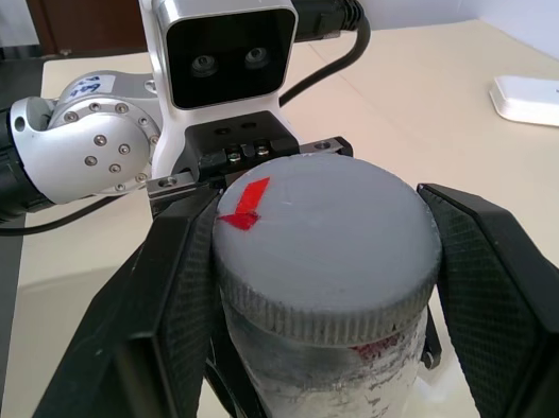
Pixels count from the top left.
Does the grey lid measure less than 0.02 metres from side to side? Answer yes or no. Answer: No.
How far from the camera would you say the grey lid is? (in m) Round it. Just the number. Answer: 0.08
